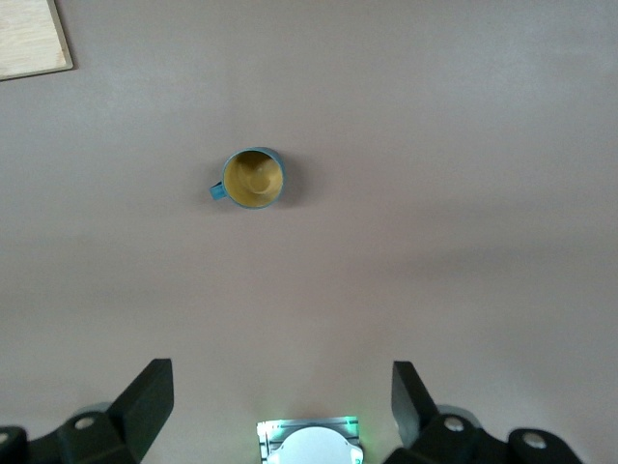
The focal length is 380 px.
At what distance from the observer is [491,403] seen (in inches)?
28.64

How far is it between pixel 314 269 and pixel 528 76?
444mm

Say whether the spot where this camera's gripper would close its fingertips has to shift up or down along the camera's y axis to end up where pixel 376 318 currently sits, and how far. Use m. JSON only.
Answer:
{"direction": "down", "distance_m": 0.092}

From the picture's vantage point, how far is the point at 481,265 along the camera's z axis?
64.2 centimetres

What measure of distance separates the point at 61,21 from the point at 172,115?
7.50 inches

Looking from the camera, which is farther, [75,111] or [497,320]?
[497,320]

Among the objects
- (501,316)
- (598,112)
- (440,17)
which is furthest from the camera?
(501,316)

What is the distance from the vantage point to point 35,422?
724 mm

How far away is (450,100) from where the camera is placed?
1.845 feet

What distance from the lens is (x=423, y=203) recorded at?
0.609m

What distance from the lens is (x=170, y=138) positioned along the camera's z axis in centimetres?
57.3

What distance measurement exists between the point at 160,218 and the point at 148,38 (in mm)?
268

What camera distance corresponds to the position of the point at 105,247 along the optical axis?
0.622 m

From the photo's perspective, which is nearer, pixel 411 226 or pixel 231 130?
pixel 231 130

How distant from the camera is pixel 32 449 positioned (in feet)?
0.334

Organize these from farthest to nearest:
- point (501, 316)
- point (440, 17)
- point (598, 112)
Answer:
point (501, 316), point (598, 112), point (440, 17)

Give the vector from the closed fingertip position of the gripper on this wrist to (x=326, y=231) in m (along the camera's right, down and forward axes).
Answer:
(0.036, -0.063, 0.457)

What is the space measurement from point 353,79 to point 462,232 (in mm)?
304

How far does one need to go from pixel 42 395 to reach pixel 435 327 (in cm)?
75.3

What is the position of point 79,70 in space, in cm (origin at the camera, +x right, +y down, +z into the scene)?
(-33.9, -23.9, 54.2)

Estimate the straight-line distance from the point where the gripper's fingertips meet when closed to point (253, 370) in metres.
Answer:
0.577

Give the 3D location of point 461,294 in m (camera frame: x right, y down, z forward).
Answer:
(0.264, 0.107, 0.658)

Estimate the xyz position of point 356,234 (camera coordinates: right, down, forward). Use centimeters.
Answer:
(7.5, 0.2, 62.2)

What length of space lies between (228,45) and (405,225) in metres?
0.386

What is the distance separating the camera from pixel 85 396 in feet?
2.324

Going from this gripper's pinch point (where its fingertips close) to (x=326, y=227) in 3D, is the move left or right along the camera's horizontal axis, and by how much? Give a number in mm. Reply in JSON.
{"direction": "right", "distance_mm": 36}
